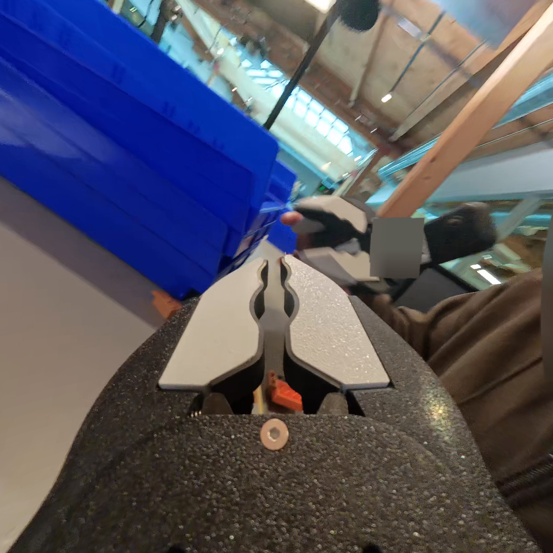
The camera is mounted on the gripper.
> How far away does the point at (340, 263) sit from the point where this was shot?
Maybe 18 centimetres.
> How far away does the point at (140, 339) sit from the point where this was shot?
Maybe 18 centimetres.
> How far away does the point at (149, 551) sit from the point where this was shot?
Maybe 4 centimetres.
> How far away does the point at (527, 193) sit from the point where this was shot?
Maybe 246 centimetres.
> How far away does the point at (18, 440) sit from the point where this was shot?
Maybe 11 centimetres.
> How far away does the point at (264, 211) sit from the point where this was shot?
Maybe 22 centimetres.
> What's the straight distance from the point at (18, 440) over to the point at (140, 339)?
Around 8 centimetres.
